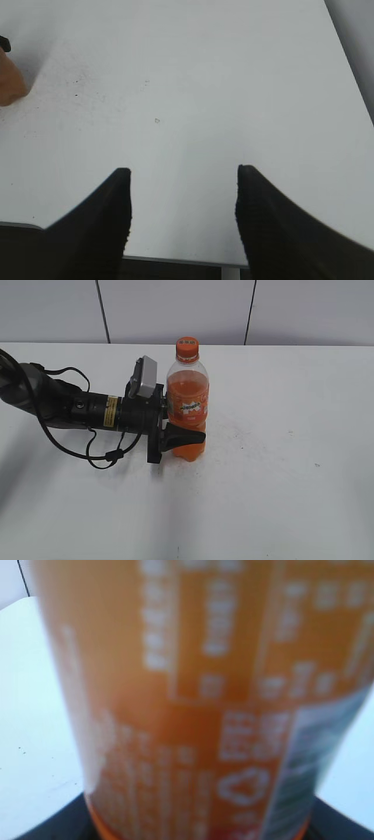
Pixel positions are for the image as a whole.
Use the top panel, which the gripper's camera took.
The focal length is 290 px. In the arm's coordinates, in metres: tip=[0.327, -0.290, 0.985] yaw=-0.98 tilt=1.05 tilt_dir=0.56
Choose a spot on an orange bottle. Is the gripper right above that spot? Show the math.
Orange bottle: pixel (8, 82)
Going straight down, the gripper lands at: (169, 278)
Offset right in the image ≈ -0.232 m
Offset up in the image ≈ 0.247 m
Image right, in the arm's axes = (cos(yaw), sin(yaw)) = (cos(-0.98), sin(-0.98)) = (0.557, -0.830)
Image up, in the arm's axes = (-sin(yaw), cos(yaw)) = (0.830, 0.557)
Move = offset right × image right + offset up × image up = -0.232 × (0.557, -0.830) + 0.247 × (0.830, 0.557) = (0.076, 0.330) m
Goal = tip + move = (0.327, -0.290) + (0.076, 0.330) = (0.403, 0.040) m
Distance to move = √(0.076² + 0.330²) = 0.339 m
Lined up (within 0.02 m)? 0.339 ≥ 0.02, so no
